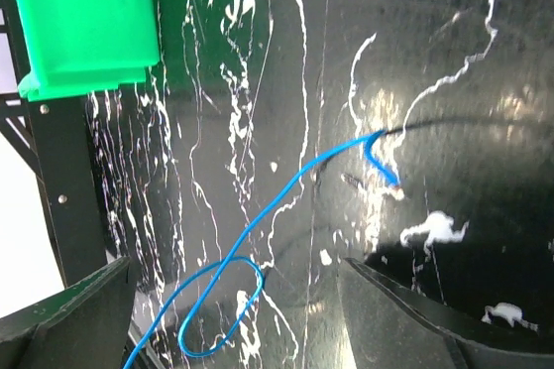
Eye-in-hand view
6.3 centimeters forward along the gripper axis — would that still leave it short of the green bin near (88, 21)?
Yep
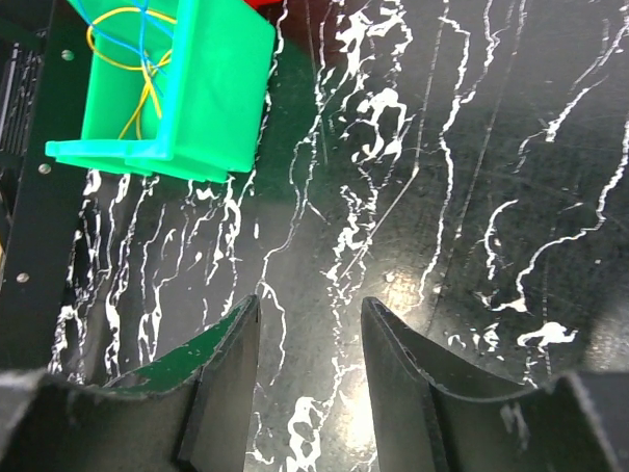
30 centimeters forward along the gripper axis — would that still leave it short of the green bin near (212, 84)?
Nope
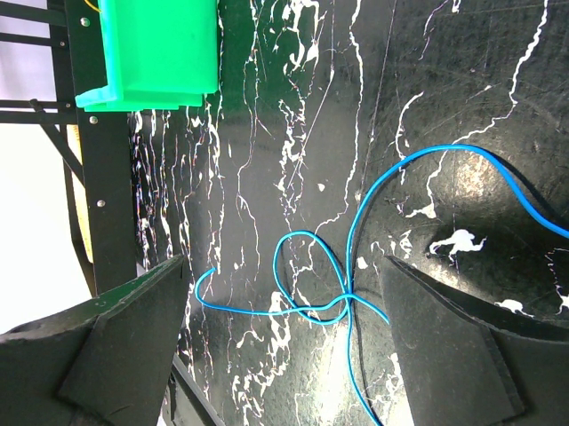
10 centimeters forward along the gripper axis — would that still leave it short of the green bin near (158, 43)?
Yep
